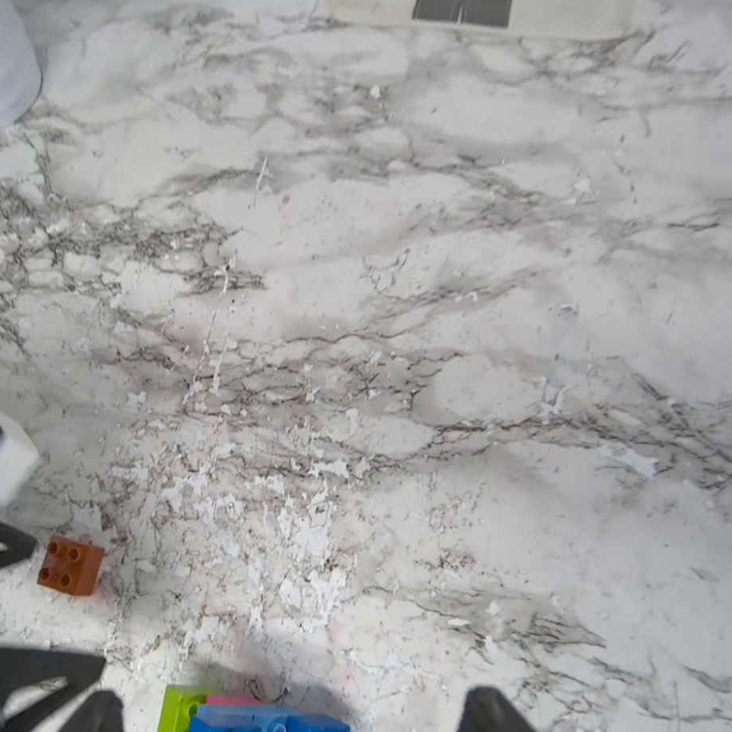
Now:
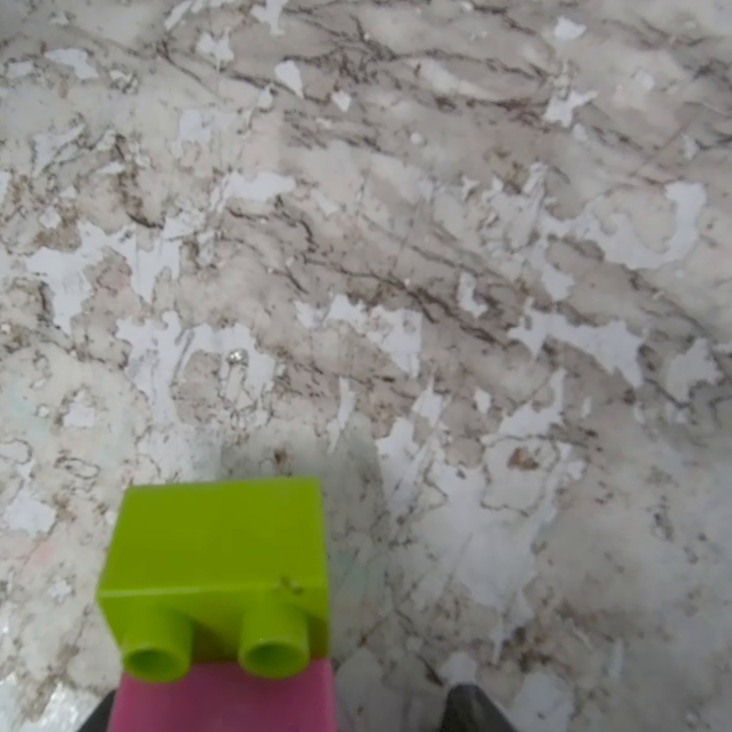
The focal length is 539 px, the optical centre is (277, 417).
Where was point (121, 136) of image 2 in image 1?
[177, 445]
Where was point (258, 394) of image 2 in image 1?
[239, 514]
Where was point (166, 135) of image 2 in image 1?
[191, 440]
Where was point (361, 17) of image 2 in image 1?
[242, 382]
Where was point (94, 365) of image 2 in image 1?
[188, 521]
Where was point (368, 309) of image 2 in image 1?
[265, 478]
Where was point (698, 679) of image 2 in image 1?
[378, 558]
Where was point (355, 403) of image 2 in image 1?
[267, 508]
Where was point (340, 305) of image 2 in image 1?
[256, 479]
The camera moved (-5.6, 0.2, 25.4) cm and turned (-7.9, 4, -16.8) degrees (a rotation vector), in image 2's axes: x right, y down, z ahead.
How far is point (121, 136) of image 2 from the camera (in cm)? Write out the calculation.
In image 1: (177, 445)
Lens distortion: small, but non-square pixels can throw off triangulation
Depth by eye ≈ 12.7 cm
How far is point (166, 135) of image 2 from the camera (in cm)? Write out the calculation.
In image 1: (191, 440)
Lens distortion: small, but non-square pixels can throw off triangulation
Depth by eye ≈ 12.6 cm
